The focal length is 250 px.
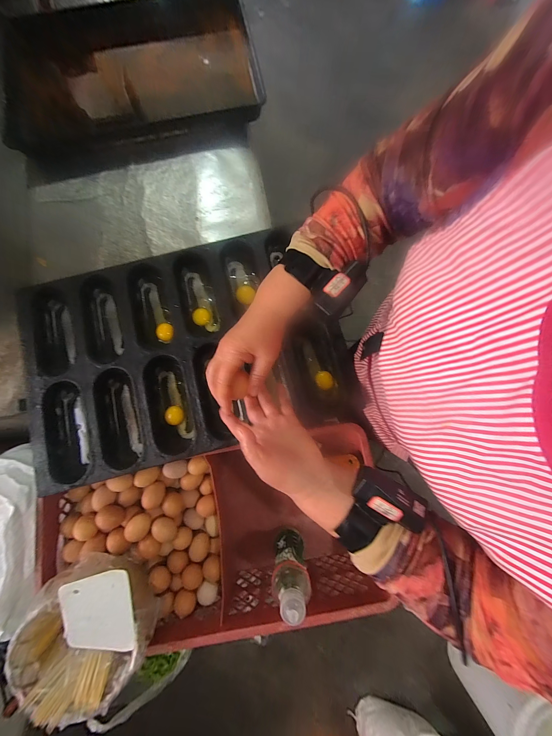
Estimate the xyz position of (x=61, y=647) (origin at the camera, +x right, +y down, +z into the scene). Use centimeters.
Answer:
(-35.3, 46.0, 41.2)

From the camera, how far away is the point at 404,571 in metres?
0.236

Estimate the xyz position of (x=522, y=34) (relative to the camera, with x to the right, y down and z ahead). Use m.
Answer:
(0.147, -0.199, 0.149)

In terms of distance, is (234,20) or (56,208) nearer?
(56,208)

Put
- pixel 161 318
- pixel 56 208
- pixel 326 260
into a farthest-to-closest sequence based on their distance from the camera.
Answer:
pixel 56 208 → pixel 161 318 → pixel 326 260

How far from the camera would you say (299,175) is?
1905mm

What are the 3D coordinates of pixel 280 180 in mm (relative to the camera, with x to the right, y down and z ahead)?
(33, -1450, 1928)

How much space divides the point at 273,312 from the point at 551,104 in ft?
0.763

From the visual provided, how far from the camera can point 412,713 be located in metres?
0.907

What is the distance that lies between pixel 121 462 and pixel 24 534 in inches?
9.18

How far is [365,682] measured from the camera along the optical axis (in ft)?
3.349

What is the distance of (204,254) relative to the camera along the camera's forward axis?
51.3 cm

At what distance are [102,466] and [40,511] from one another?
212 millimetres

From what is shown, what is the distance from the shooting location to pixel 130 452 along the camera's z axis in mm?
485

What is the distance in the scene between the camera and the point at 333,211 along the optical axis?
0.281m

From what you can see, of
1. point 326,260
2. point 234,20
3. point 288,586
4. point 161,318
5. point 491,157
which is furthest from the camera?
point 234,20

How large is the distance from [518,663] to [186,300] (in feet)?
2.027

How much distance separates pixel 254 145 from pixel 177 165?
4.884ft

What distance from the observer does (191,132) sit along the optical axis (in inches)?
23.76

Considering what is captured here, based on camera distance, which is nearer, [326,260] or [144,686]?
[326,260]

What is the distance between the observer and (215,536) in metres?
0.552

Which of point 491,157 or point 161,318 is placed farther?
point 161,318

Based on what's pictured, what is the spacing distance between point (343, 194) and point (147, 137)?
609mm
